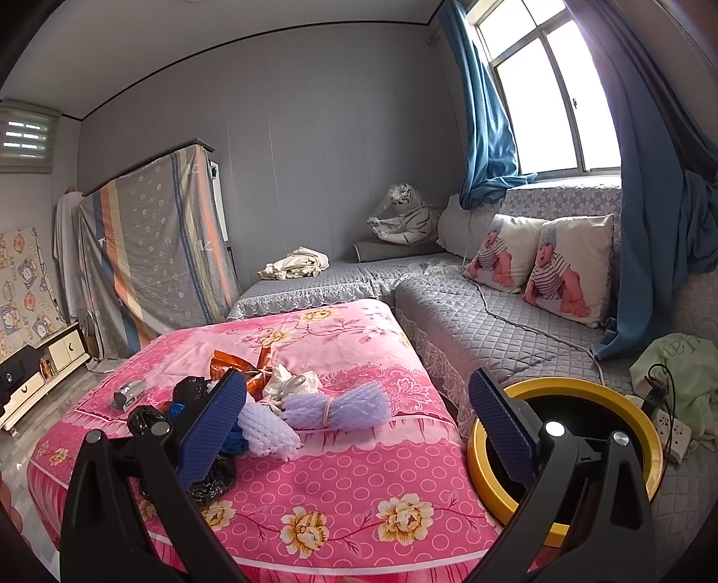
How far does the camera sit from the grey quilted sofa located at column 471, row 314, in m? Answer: 0.88
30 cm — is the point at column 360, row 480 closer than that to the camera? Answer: yes
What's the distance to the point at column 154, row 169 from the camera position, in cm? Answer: 159
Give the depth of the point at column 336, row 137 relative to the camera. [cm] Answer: 221
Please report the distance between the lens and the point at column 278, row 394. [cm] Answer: 35
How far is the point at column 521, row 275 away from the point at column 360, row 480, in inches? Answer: 44
